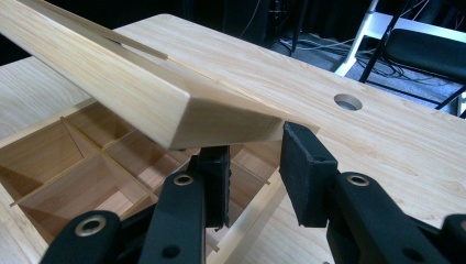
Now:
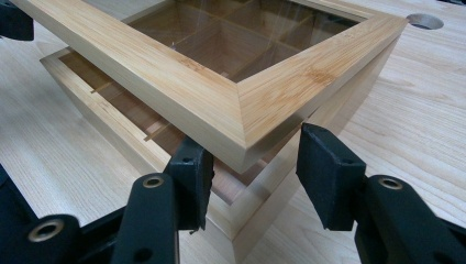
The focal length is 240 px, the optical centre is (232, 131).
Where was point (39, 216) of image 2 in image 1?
out of view
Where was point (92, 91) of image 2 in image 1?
[12, 204]
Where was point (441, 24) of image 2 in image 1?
[361, 105]
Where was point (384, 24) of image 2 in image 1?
hidden
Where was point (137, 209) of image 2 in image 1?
on the gripper
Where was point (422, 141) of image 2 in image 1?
hidden
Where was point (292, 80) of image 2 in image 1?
hidden
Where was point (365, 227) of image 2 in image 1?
on the gripper
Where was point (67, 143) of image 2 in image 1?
out of view
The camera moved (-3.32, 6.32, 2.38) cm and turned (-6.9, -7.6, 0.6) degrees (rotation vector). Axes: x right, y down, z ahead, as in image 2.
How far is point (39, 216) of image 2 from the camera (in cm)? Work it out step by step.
Match in image 1: out of view, so can't triangulate
Depth: about 19.8 cm
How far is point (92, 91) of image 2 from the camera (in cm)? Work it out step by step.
Match in image 1: (12, 204)
Lens distortion: small
Corrected for the turn = (12, 204) rotated by (6.9, 7.6, -0.6) degrees = (70, 170)
Parallax in y = 170 - 91 = 79 px
Pixels from centre = 170 - 131 = 39 px
Depth = (focal length * move down - pixels from centre * move ahead) / parallax = (240 * 6.32 - 39 * 2.38) / 79 = (1516.8 - 92.82) / 79 = 1423.98 / 79 = 18.0 cm
